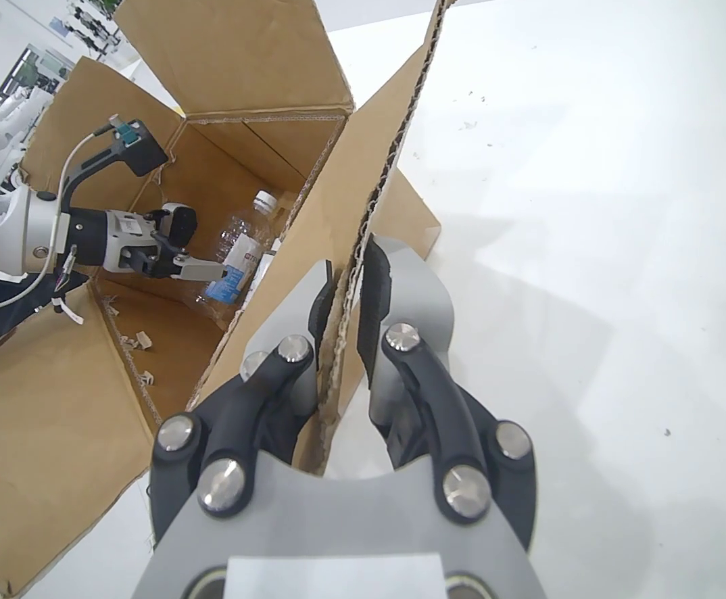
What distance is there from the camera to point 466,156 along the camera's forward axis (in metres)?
0.32

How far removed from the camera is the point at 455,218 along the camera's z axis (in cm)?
30.9

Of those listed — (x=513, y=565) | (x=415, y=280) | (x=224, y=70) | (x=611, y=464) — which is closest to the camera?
(x=513, y=565)

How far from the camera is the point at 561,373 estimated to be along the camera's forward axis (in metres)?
0.23

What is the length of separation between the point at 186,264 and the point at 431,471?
0.33m

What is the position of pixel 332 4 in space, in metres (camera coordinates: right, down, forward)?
(-0.204, -1.931, 1.878)

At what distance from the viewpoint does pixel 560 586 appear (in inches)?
7.88

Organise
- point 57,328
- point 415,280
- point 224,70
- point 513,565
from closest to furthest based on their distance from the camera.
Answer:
point 513,565
point 415,280
point 224,70
point 57,328

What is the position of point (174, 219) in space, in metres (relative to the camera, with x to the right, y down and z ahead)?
(-0.236, -0.098, 0.383)

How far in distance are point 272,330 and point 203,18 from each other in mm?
249

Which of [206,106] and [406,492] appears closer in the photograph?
[406,492]

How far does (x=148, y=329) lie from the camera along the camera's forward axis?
318 mm

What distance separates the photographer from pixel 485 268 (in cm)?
28.0

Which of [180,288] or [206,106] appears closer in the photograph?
[206,106]

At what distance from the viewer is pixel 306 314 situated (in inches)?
3.93

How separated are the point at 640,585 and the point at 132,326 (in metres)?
0.42

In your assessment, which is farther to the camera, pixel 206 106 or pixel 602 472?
pixel 206 106

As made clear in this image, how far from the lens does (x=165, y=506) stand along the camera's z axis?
0.06m

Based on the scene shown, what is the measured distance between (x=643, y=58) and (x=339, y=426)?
0.43m

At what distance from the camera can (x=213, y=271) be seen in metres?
0.35

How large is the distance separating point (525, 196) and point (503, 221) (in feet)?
0.09

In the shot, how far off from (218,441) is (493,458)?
0.06 metres

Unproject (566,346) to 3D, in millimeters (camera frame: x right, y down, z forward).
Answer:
(143, 34, 234)
